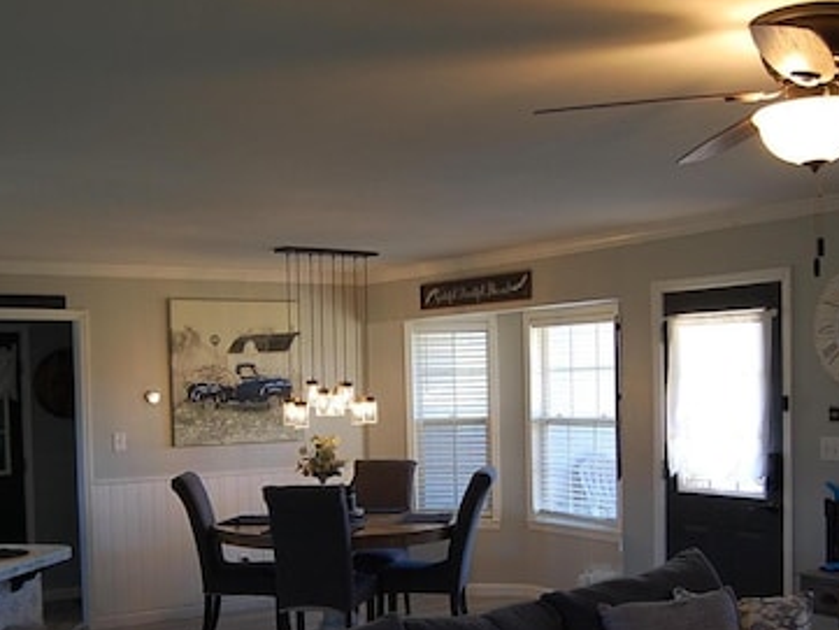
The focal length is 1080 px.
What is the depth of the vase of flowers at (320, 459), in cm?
621.5
